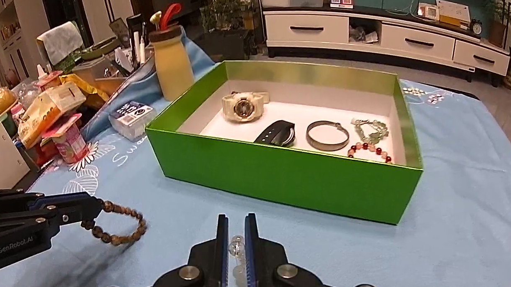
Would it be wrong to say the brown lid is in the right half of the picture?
Yes.
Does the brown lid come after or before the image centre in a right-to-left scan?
After.
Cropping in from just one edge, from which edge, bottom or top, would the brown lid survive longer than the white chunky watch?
Bottom.
